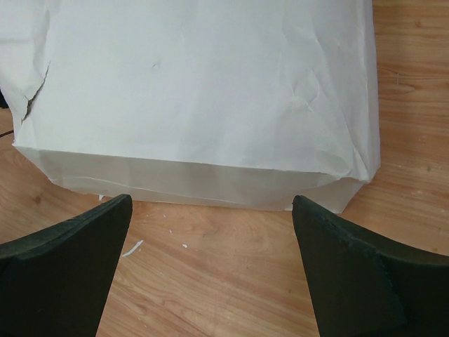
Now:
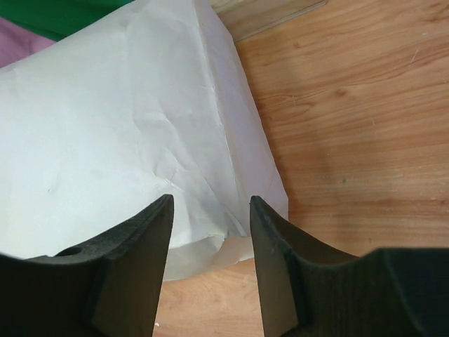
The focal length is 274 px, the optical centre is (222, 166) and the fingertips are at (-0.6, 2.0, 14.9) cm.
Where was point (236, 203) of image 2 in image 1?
[365, 147]
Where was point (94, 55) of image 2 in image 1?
out of view
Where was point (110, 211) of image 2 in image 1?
[228, 112]
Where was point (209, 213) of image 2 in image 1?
[339, 147]
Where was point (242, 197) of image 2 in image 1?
[370, 143]
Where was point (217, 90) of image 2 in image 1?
[365, 35]
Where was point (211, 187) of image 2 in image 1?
[347, 123]
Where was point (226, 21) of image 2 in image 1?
out of view
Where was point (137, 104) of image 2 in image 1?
[289, 14]
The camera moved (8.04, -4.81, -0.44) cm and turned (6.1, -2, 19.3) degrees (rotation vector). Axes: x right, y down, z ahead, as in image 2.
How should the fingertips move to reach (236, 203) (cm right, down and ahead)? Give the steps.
In image 1: (365, 147)
Lens distortion: small
Corrected for the turn = (365, 147) rotated by (-6.1, 2, -19.3) degrees = (366, 127)
Disparity in x = 366 − 236 = 130 px
Pixels from centre = 366 − 222 = 144 px
Depth = (focal length × move right − pixels from centre × move ahead) ÷ disparity = (274 × 8.04 − 144 × (-0.44)) ÷ 130 = (2202.96 − (-63.36)) ÷ 130 = 2266.32 ÷ 130 = 17.4 cm
Right of the camera = (x − centre x) × depth ÷ focal length = (236 − 222) × 17.4 ÷ 274 = 0.9 cm
Down from the camera = (y − centre y) × depth ÷ focal length = (203 − 166) × 17.4 ÷ 274 = 2.3 cm
From the fingertips = (right, down, depth) − fingertips = (0.9, 2.3, 17.4) − (-0.6, 2.0, 14.9) = (1.5, 0.3, 2.5) cm
Between the fingers? no
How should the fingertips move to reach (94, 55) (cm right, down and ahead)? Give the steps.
In image 1: out of view, so can't triangulate
Depth by eye ≈ 22.8 cm
Right of the camera ≈ -10.8 cm
Down from the camera ≈ -9.4 cm
From the fingertips = (right, down, depth) − fingertips = (-10.8, -9.4, 22.8) − (-0.6, 2.0, 14.9) = (-10.2, -11.4, 7.9) cm
Between the fingers? no
